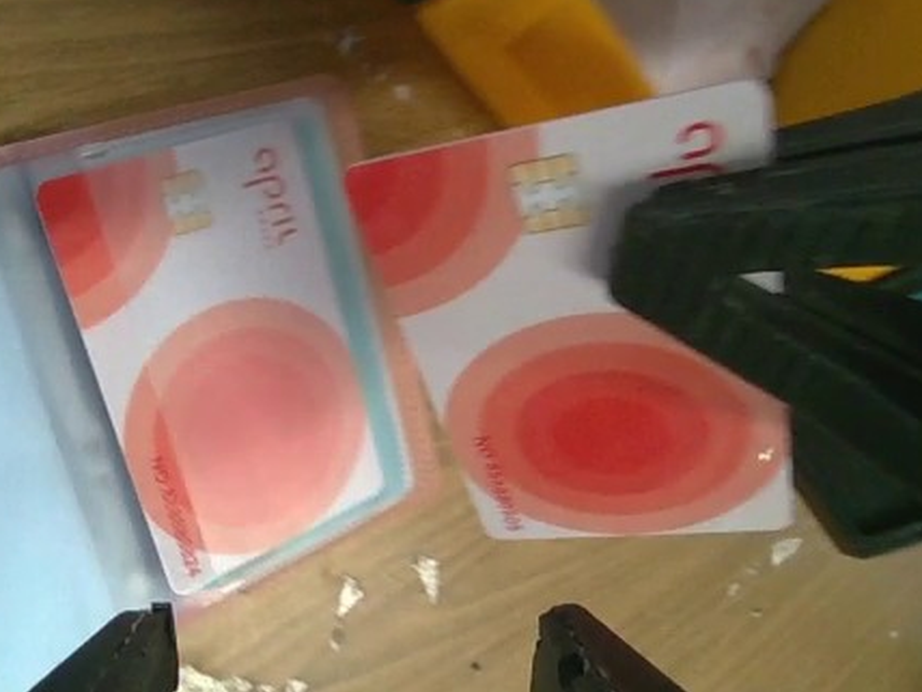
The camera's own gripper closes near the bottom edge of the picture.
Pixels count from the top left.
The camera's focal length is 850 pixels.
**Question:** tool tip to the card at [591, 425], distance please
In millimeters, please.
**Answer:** 60

